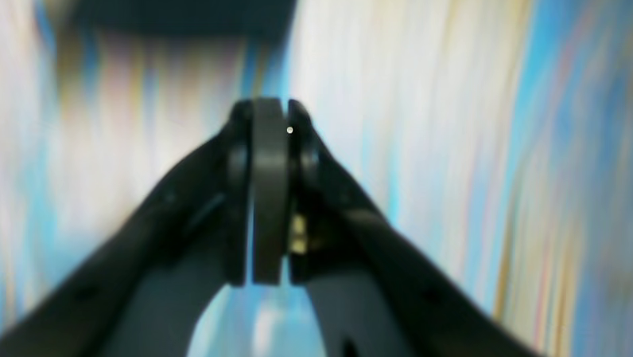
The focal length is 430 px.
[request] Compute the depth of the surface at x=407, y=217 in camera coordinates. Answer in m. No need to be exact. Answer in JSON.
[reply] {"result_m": 0.17}
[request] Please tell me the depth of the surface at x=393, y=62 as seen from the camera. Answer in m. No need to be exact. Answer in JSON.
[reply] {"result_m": 0.19}
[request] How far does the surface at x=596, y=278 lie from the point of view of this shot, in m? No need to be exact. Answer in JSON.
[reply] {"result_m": 0.18}
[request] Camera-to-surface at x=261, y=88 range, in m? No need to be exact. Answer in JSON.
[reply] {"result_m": 0.18}
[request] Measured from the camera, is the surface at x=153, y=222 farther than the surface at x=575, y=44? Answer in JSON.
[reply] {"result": false}
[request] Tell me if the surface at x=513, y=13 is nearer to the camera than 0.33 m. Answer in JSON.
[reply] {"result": true}
